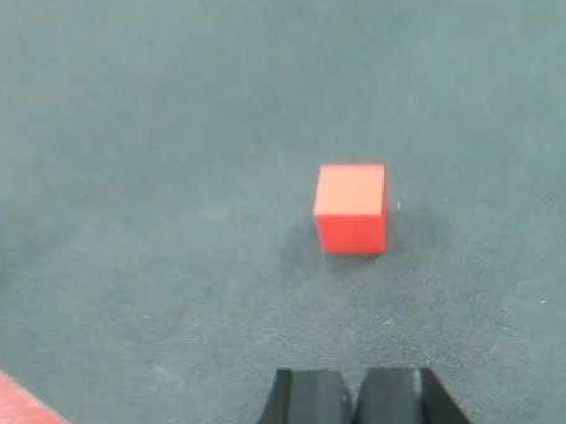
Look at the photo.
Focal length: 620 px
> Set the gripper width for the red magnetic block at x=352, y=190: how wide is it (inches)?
Looks like 1.5 in.
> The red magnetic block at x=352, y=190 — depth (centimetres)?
It's 32.7 cm away.
